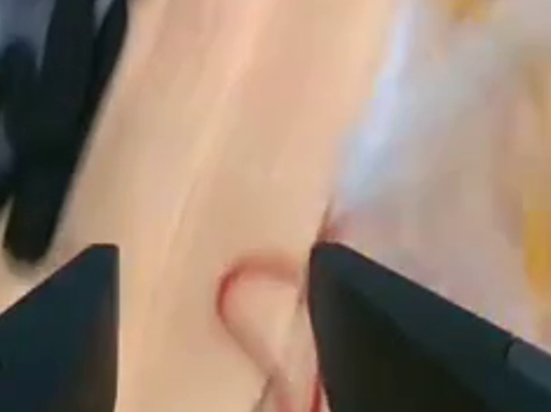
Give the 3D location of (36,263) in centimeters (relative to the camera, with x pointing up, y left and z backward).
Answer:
(-2.1, 8.8, -27.2)

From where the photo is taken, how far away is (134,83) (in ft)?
1.014

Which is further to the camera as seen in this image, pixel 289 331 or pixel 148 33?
pixel 148 33

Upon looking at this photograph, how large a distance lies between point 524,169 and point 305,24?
0.101m

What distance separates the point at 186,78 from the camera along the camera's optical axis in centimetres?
30.4

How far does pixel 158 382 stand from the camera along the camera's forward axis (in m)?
0.248

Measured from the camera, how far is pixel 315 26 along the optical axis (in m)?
0.304

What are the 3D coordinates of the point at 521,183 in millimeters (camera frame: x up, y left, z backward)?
(8, -77, -259)

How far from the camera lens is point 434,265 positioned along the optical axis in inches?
9.85

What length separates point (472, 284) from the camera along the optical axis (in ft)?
0.805

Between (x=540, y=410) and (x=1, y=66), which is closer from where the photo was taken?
(x=540, y=410)

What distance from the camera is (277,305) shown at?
253mm

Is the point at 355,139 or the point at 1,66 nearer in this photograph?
the point at 355,139

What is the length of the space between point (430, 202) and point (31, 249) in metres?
0.141

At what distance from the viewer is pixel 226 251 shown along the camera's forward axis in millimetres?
266

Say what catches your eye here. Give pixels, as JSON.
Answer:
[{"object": "red band", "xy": [277, 392]}]

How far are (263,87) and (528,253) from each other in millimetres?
111

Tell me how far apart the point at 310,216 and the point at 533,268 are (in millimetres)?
70
